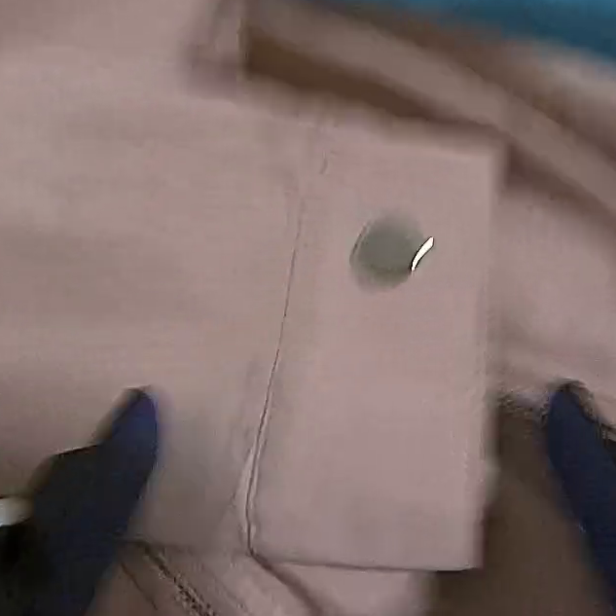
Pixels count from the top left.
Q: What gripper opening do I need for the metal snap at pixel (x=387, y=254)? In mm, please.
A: 18 mm, roughly.
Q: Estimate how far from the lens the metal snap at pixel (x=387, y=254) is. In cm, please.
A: Roughly 16.3 cm from the viewpoint.
